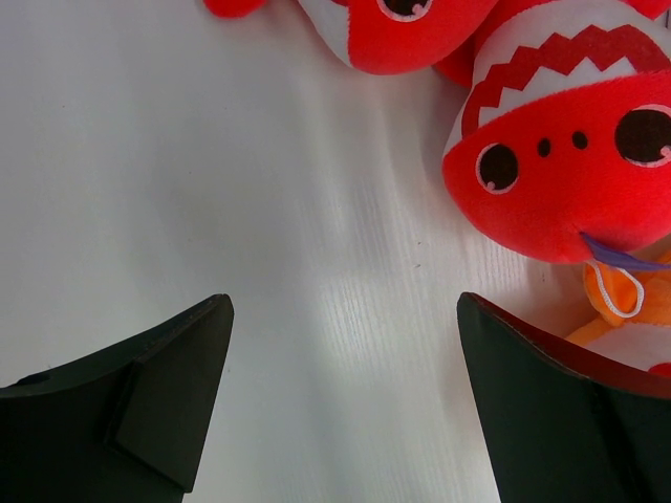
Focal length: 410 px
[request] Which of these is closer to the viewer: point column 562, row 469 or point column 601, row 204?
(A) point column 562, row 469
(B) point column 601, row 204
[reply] A
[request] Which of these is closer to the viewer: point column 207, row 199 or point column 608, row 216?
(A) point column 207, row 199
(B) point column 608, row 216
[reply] B
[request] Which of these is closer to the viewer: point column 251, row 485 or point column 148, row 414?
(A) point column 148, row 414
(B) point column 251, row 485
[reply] A
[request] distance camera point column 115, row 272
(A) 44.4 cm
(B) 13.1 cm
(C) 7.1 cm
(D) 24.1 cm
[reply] D
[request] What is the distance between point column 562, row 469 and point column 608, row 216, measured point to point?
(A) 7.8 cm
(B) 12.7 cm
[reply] B
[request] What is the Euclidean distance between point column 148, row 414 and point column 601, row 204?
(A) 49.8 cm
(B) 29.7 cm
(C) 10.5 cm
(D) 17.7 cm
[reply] D
